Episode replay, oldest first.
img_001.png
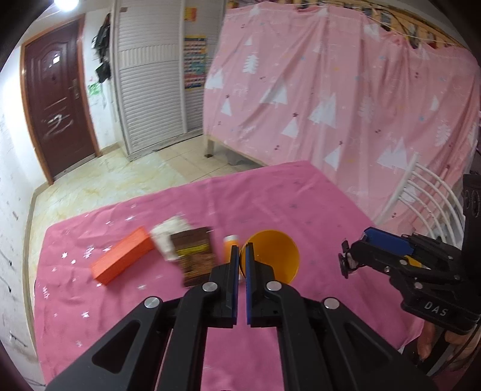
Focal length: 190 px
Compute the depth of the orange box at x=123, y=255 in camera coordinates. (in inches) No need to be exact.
That's 7in.

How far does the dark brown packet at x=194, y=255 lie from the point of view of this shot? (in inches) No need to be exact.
The camera is 7in from the dark brown packet at x=194, y=255.

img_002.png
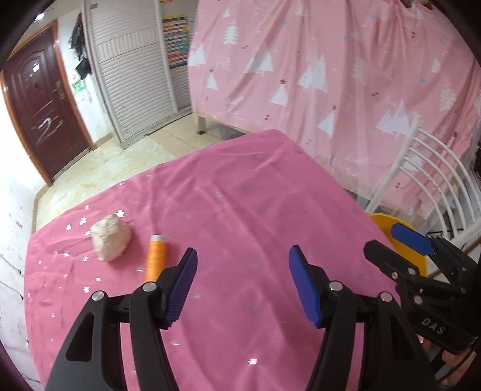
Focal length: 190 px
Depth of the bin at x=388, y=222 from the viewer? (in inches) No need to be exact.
Somewhere near 13in.

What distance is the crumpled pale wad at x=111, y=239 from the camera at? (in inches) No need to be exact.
That's 6in.

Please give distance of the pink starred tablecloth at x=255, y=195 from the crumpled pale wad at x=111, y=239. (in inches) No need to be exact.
7in

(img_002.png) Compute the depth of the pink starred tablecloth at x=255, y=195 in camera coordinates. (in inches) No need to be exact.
Roughly 9in.

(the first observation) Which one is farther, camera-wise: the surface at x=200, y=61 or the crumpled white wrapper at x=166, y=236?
The surface at x=200, y=61 is further.

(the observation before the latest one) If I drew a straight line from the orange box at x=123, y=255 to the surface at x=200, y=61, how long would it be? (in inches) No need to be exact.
roughly 90in

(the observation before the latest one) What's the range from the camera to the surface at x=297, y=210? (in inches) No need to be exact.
The surface at x=297, y=210 sits about 11in away.

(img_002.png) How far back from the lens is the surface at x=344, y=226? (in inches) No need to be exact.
Approximately 8in.

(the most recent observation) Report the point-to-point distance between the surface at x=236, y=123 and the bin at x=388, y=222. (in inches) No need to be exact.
It comes to 47in.

